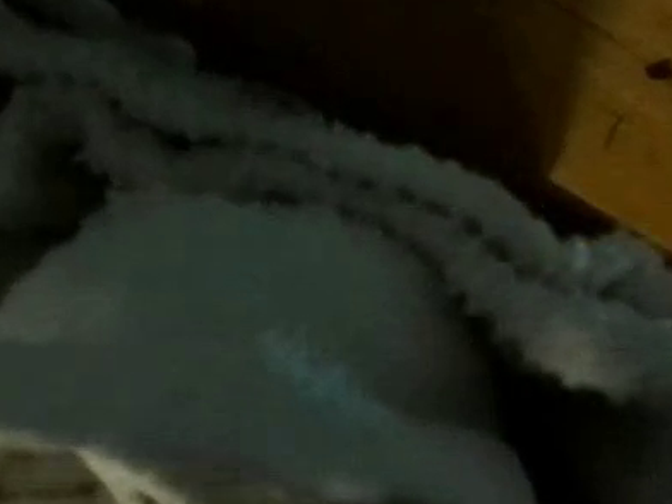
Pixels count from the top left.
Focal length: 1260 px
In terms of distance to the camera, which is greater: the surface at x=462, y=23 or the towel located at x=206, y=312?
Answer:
The surface at x=462, y=23.
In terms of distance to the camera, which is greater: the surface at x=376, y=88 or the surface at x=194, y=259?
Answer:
The surface at x=376, y=88.
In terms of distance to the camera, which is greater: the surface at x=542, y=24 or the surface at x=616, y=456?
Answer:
The surface at x=542, y=24.
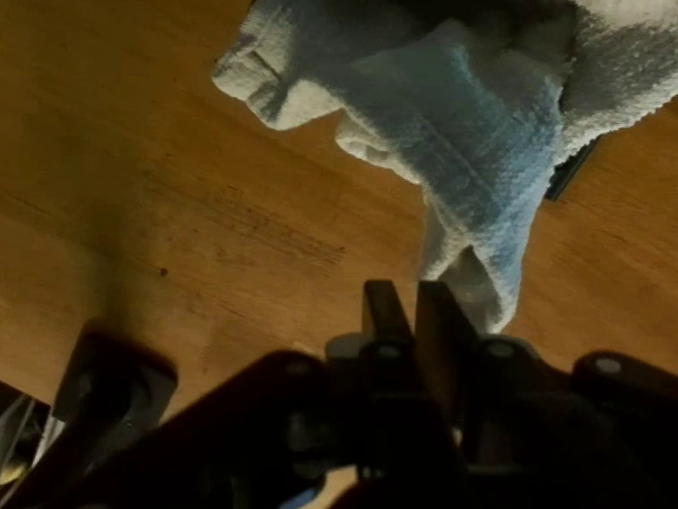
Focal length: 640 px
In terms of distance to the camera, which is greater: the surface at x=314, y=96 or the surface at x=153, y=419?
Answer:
The surface at x=153, y=419.
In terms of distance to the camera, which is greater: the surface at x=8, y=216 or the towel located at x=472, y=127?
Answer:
The surface at x=8, y=216.
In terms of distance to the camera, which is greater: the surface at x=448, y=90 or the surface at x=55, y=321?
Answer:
The surface at x=55, y=321.
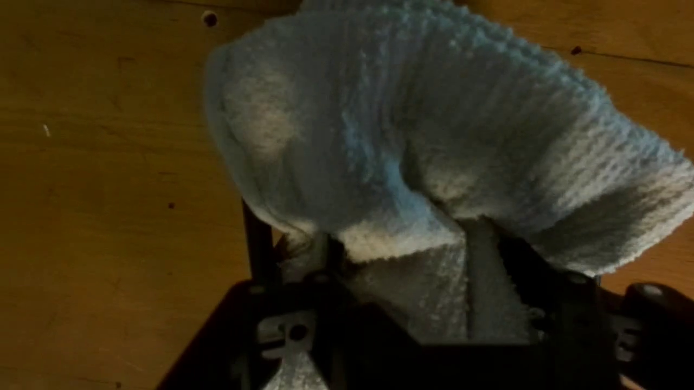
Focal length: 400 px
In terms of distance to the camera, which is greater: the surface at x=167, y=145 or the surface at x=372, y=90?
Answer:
The surface at x=167, y=145.
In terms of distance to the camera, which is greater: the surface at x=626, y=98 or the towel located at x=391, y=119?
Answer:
The surface at x=626, y=98.
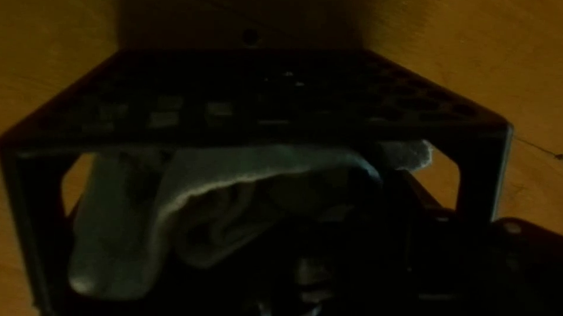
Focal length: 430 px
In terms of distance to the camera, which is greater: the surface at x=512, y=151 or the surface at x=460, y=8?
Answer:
The surface at x=512, y=151.
